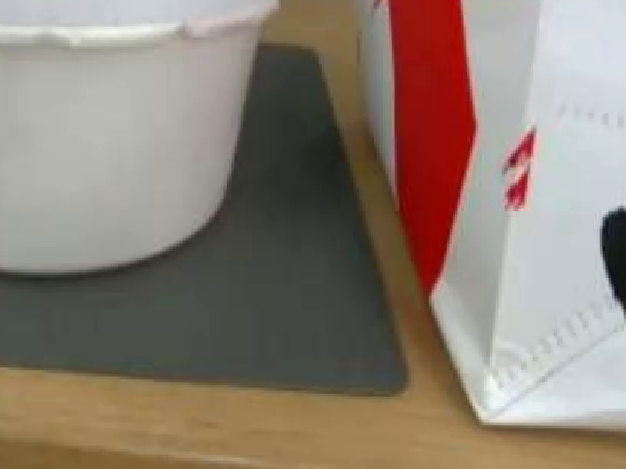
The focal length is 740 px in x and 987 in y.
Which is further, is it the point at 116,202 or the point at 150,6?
the point at 150,6

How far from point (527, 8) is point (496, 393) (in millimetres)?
109

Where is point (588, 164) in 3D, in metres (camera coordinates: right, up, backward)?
(0.095, 0.018, -0.269)

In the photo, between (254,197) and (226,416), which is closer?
(226,416)

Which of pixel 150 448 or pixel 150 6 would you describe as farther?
pixel 150 6

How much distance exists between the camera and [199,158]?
1.131 feet

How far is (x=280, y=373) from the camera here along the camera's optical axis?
0.308 m

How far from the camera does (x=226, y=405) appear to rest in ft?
0.949

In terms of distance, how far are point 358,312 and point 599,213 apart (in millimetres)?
115

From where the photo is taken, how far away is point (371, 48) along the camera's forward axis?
1.157 ft

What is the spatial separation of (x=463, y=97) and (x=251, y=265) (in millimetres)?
129

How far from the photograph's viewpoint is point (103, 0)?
1.541 feet

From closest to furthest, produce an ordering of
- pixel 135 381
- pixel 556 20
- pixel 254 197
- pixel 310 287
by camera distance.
pixel 556 20, pixel 135 381, pixel 310 287, pixel 254 197

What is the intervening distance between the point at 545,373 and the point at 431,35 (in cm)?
10.6

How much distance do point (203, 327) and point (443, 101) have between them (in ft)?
0.405

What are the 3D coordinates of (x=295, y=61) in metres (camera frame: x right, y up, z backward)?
(-0.016, 0.108, -0.618)

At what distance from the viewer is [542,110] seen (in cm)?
26.6

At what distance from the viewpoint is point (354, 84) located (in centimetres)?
59.9

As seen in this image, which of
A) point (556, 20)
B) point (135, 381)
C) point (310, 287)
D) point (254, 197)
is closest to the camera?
point (556, 20)

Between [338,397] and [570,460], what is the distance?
0.089 m

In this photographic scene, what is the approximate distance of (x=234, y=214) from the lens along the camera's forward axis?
0.404m

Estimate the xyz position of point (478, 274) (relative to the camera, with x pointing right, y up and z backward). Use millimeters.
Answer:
(62, -11, -293)

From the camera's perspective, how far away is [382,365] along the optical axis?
1.057ft
